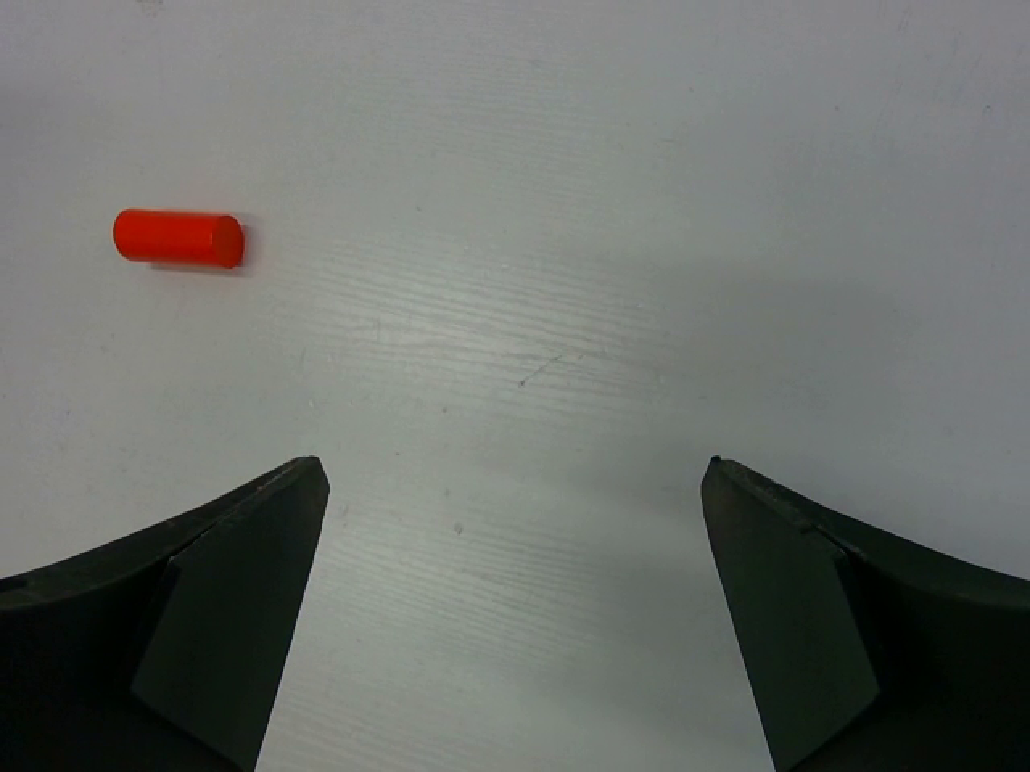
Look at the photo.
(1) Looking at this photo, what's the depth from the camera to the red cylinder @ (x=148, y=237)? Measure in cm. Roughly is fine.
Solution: 28 cm
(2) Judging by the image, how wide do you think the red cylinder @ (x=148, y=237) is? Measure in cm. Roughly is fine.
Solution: 2 cm
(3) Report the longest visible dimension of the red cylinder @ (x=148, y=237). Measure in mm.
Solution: 55 mm
